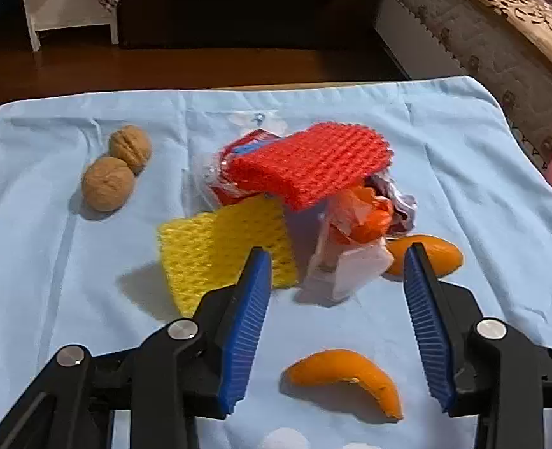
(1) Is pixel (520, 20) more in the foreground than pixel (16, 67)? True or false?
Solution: true
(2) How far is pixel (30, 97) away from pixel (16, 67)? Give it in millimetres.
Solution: Around 250 millimetres, point to point.
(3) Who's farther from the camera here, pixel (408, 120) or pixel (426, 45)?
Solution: Farther: pixel (426, 45)
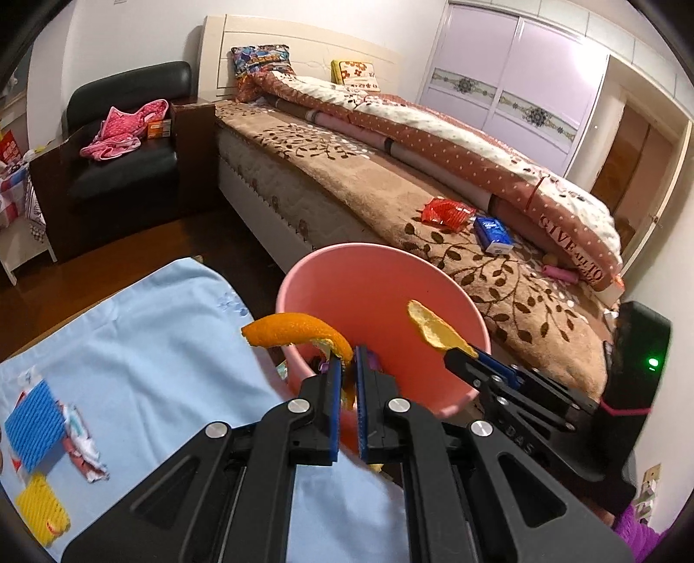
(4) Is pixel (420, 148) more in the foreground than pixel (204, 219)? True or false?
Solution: true
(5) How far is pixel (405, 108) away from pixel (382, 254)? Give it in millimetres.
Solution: Around 578 millimetres, point to point.
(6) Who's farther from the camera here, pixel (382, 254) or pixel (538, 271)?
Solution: Farther: pixel (538, 271)
